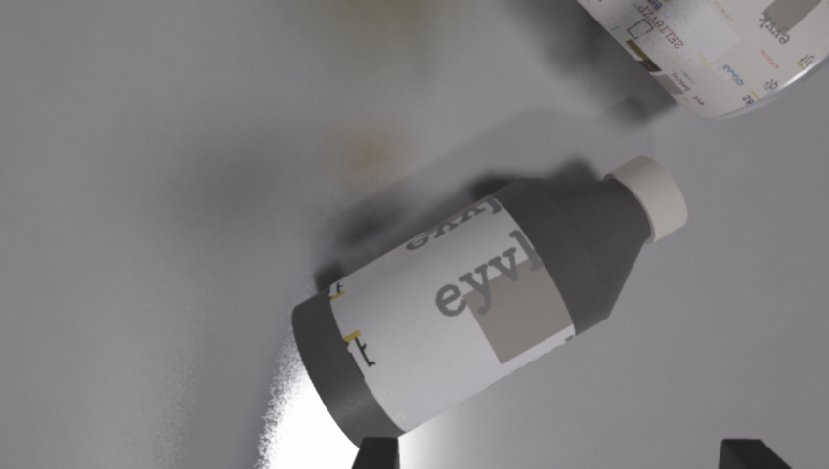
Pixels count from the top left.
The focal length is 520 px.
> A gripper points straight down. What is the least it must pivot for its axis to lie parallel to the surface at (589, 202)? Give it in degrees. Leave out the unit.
41
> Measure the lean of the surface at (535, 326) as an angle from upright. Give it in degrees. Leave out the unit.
72
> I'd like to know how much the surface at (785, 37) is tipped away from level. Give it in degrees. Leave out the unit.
26
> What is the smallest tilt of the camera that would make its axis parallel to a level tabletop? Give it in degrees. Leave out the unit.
80
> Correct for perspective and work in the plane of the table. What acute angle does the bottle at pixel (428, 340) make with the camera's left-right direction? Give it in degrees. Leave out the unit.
29
